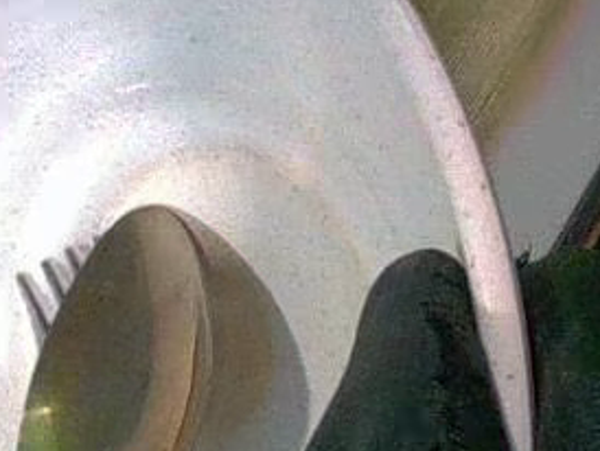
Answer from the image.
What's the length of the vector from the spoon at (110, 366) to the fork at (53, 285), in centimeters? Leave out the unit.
2.9

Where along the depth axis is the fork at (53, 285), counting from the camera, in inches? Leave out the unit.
7.1

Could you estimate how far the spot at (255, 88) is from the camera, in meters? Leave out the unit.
0.142

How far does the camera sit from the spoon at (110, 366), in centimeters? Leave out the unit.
15.8

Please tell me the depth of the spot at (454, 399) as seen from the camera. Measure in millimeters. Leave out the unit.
66

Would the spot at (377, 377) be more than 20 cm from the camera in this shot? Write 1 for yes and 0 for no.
0

